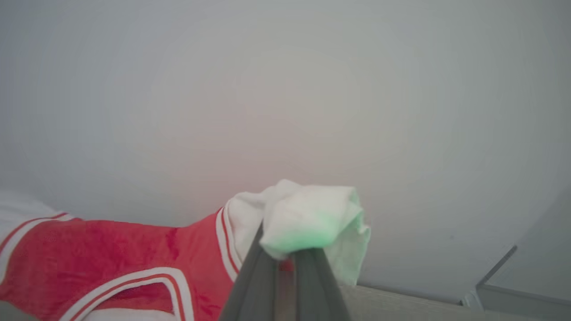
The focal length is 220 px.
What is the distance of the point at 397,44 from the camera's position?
0.769 feet

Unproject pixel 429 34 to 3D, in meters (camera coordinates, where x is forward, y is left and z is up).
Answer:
(0.223, -0.151, 0.130)

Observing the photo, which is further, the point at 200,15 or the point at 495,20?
the point at 200,15

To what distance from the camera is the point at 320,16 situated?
23.3 cm

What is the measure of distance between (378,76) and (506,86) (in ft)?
0.47

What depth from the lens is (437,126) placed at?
0.920ft

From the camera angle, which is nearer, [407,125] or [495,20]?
[495,20]

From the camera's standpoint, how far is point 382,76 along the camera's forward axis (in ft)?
0.84

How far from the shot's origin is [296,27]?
0.24 m

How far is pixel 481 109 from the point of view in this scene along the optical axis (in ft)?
0.85

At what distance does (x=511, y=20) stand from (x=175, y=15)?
360 millimetres

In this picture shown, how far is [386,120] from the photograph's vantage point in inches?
11.44

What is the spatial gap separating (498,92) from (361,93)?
15.2 cm

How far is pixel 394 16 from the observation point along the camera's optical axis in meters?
0.22

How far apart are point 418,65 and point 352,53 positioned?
0.241ft

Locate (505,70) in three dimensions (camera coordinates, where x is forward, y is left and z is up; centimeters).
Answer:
(22.7, -24.0, 9.7)

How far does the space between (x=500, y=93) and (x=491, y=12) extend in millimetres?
93

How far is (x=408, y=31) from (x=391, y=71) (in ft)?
0.14

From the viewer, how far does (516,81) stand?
0.23 m

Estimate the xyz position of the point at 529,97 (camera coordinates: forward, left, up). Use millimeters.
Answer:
(239, -283, 71)
